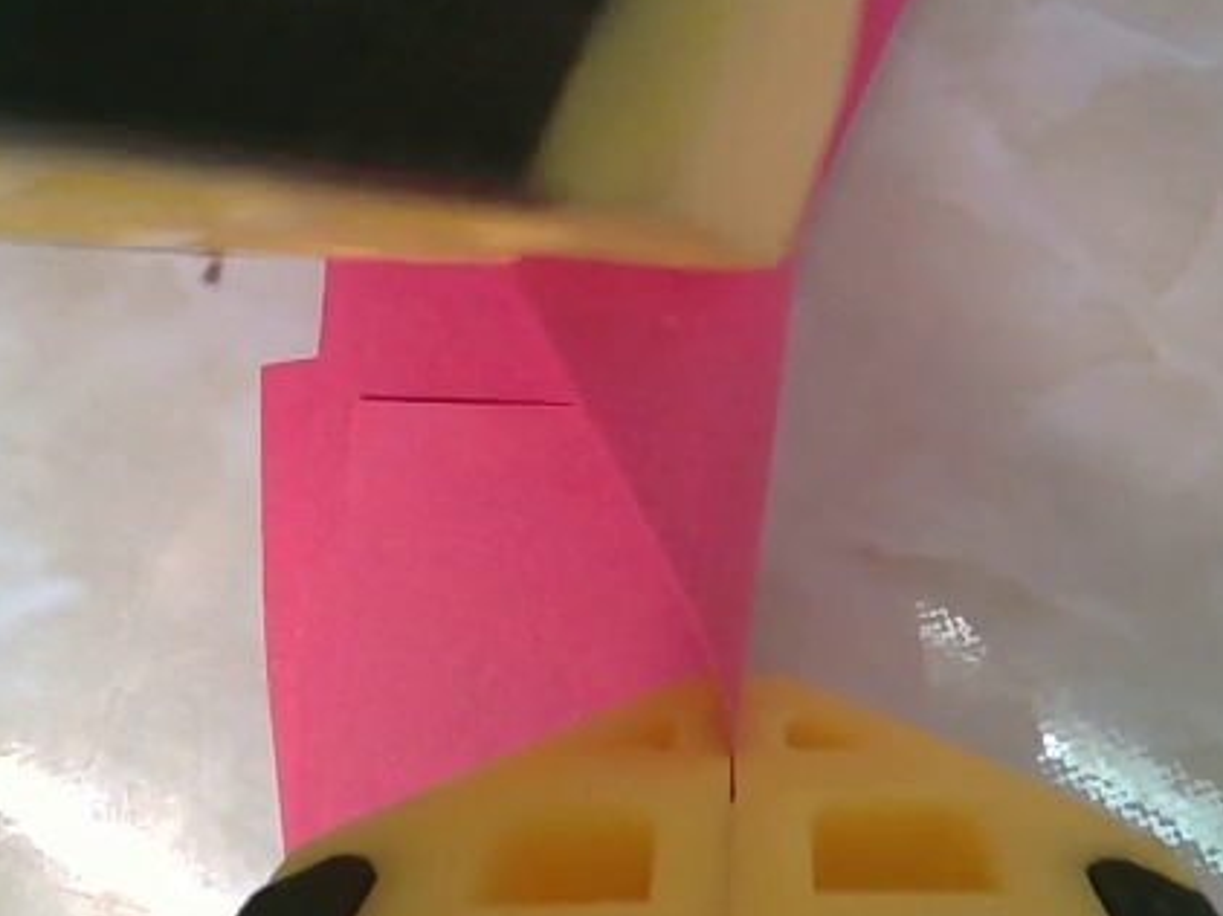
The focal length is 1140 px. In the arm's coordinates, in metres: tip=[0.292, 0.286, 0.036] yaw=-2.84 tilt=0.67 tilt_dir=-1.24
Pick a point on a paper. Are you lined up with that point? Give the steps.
Paper: pixel (514, 473)
Where the gripper would land, going straight down: (743, 697)
Gap right in the picture ≈ -0.024 m
Gap up in the picture ≈ 0.023 m
Picture right, in the arm's axes = (cos(yaw), sin(yaw)) = (cos(-2.84), sin(-2.84)) = (-0.955, -0.297)
Picture up, in the arm's axes = (-sin(yaw), cos(yaw)) = (0.297, -0.955)
Move = gap right × picture right + gap up × picture up = -0.024 × (-0.955, -0.297) + 0.023 × (0.297, -0.955) = (0.030, -0.015) m
Target = tip + move = (0.292, 0.286) + (0.030, -0.015) = (0.322, 0.271) m
Length of the move = √(0.030² + (-0.015)²) = 0.034 m
Lined up (within 0.02 m)? 0.034 ≥ 0.02, so no
